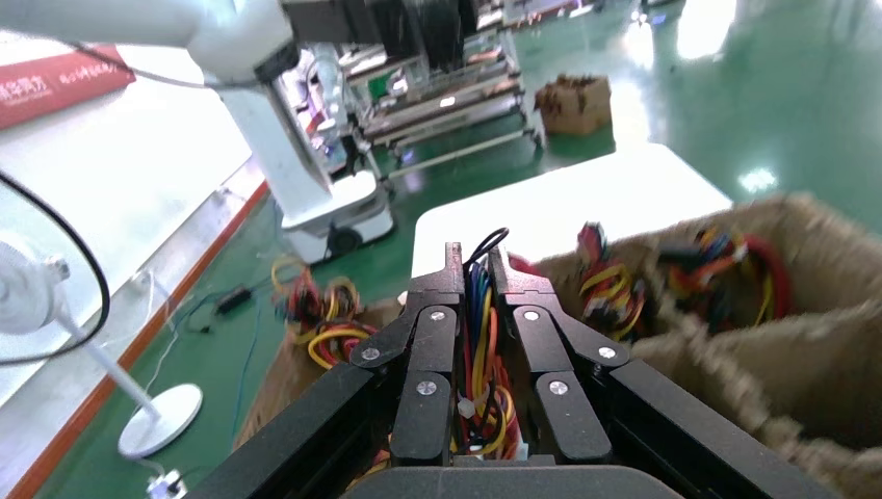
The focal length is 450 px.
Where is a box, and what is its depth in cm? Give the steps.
Pixel: (574, 98)
Endpoints: (535, 104), (608, 104)
Size in pixels = 608 − 535 = 73 px
Actual size ≈ 50.2 cm
Distance = focal length × actual size / size in pixels = 450 × 50.2 / 73 = 309.5 cm
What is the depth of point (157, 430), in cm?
191.4
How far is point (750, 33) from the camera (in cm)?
351.1
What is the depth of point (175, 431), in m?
1.881
